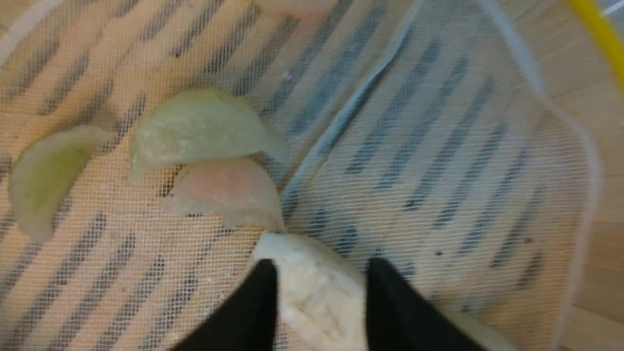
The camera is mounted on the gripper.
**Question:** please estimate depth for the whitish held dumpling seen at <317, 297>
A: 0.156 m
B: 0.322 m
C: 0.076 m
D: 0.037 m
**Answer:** A: 0.156 m

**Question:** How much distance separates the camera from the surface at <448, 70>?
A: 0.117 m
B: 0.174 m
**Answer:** B: 0.174 m

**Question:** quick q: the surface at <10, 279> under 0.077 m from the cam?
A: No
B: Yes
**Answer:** A: No

